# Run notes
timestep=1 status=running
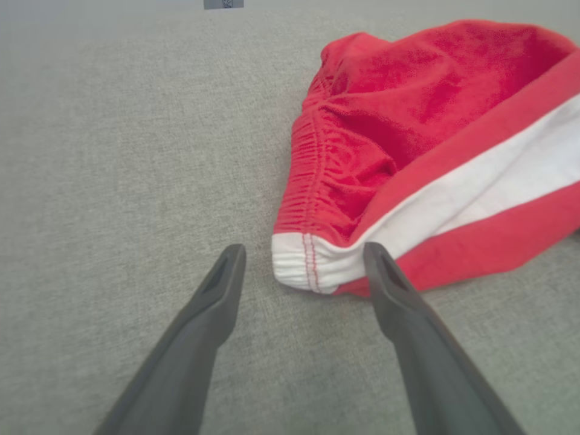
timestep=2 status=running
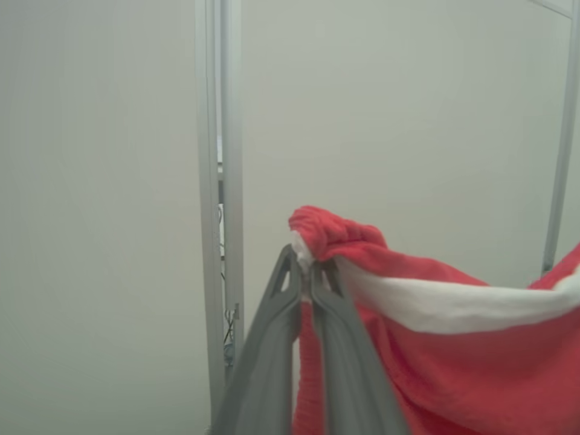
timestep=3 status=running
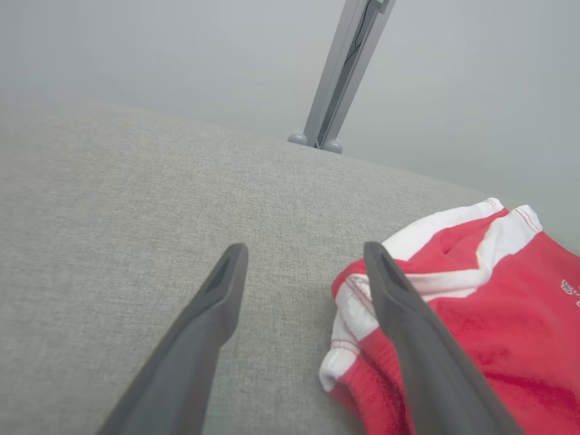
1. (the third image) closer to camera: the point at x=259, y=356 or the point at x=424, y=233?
point at x=259, y=356
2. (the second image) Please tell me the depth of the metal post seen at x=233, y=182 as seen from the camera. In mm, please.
590
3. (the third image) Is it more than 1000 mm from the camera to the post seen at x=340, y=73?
no
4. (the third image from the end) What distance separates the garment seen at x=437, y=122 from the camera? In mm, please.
126
